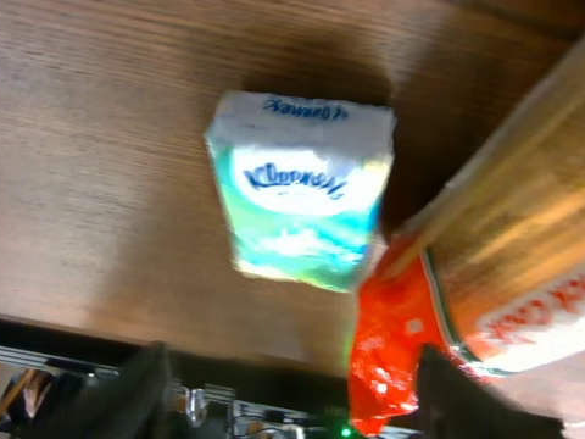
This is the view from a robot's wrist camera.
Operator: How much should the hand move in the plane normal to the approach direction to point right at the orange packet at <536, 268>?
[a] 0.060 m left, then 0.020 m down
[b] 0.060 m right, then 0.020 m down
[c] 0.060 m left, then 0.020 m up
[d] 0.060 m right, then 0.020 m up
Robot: d
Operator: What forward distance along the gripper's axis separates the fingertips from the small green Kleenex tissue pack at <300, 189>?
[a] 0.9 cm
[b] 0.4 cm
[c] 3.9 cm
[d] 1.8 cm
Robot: c
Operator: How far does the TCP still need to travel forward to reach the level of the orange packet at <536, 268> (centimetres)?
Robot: 1.0 cm
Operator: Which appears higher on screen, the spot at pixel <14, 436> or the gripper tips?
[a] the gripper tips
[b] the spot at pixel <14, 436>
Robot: a
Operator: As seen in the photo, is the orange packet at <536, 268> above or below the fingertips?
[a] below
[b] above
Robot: b
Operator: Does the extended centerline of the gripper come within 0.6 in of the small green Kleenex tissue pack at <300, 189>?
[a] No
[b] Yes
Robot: a
